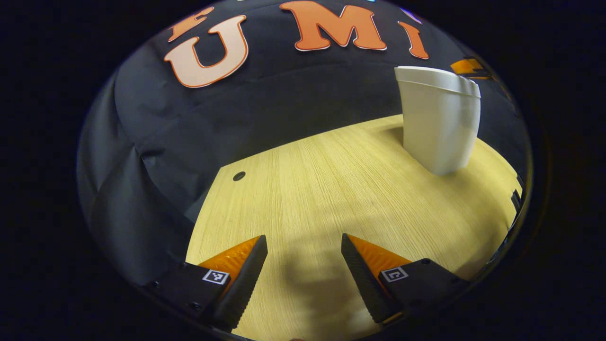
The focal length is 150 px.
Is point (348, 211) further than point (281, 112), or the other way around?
point (281, 112)

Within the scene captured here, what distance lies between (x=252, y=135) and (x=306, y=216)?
13.05 inches

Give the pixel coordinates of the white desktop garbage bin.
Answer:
(440,123)

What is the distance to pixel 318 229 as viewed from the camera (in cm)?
24.3

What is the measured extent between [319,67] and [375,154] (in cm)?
32.8

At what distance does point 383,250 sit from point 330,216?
0.168 m

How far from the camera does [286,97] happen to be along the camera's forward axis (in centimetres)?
38.6

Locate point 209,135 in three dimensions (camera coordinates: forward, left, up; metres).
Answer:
(0.399, 0.298, 0.134)

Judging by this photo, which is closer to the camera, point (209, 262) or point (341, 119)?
point (209, 262)

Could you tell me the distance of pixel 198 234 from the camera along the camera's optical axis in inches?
11.67

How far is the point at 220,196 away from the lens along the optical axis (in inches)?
15.53

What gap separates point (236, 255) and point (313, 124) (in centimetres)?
46.0

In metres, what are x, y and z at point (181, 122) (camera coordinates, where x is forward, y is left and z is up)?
(0.330, 0.378, 0.175)

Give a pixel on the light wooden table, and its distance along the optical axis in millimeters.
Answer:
(331, 190), 310 millimeters

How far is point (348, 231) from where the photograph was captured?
8.87 inches

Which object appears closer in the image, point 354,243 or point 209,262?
point 209,262

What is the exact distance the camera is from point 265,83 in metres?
0.342

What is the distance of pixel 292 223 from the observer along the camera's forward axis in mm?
269

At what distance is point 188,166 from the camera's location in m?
0.414
